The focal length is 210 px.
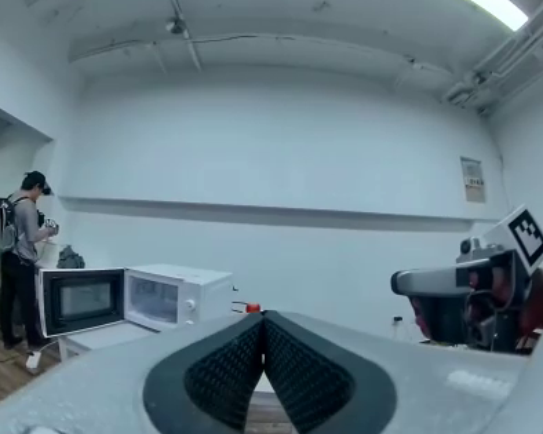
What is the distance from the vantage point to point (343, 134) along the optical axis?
2034mm

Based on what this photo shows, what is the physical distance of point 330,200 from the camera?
1937mm

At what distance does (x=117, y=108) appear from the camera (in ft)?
6.602

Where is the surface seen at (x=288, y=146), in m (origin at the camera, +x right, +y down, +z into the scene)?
(0.173, -0.699, 1.996)

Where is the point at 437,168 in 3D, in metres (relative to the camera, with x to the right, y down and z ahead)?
(1.947, -0.551, 2.038)

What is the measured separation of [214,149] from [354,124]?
151.5cm

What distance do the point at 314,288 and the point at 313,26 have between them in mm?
2673

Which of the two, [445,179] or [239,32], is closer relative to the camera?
[239,32]

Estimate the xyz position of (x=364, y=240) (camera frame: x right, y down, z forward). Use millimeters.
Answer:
(963, 246, 2054)

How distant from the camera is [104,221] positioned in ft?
6.570

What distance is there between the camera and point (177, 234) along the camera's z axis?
200.5 cm

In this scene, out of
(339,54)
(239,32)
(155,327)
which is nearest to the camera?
(155,327)

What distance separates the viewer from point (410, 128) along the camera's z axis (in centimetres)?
208.3

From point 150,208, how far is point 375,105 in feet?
9.114

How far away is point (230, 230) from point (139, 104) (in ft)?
6.143

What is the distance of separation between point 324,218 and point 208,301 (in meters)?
1.556

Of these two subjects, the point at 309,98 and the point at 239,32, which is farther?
the point at 309,98

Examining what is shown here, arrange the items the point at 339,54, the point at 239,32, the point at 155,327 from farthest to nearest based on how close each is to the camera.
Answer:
the point at 339,54, the point at 239,32, the point at 155,327

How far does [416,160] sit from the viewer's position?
2035mm

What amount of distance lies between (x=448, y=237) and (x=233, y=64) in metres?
3.323

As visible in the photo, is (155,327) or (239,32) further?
(239,32)

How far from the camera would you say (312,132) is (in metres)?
2.024

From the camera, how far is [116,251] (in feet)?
6.471
